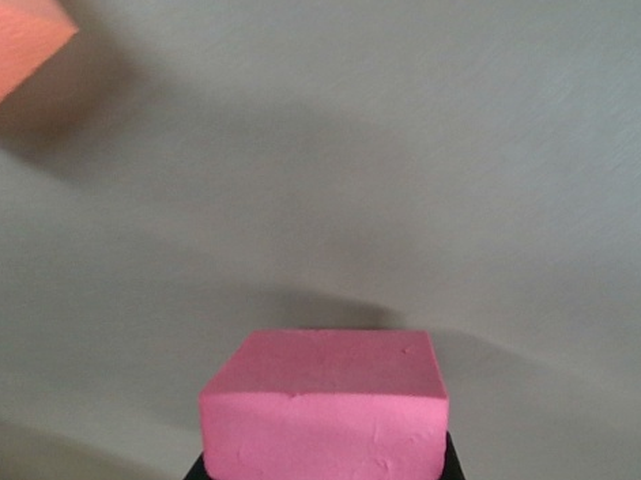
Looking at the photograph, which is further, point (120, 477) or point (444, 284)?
point (120, 477)

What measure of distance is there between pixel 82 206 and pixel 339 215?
98 millimetres

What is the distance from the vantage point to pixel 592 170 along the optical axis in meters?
0.177

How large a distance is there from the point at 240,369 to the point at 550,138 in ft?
0.419

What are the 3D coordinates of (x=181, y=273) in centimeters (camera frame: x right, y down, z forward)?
(-5.2, 1.3, 20.5)

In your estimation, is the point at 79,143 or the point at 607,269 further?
the point at 79,143

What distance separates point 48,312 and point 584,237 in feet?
0.677

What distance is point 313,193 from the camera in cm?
19.3

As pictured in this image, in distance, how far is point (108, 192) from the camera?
0.205 meters

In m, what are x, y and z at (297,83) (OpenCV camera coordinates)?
(-0.008, -0.054, 0.187)

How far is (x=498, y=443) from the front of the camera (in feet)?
0.660

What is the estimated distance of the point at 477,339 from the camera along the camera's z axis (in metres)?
0.195

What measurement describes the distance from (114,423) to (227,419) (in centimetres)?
11.5

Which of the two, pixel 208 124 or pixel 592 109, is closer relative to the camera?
pixel 592 109

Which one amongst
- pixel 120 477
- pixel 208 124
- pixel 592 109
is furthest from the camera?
pixel 120 477

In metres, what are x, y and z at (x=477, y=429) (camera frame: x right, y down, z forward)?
(0.062, 0.075, 0.202)

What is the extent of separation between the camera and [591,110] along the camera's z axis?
17.3 centimetres

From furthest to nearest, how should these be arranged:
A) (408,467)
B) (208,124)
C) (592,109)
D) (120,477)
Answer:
(120,477) → (208,124) → (592,109) → (408,467)

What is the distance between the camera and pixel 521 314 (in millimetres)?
190

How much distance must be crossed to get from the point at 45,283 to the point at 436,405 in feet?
0.544

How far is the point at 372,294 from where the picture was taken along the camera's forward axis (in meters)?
0.197

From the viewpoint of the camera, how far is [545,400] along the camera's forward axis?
0.195 m

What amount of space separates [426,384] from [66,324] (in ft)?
0.503
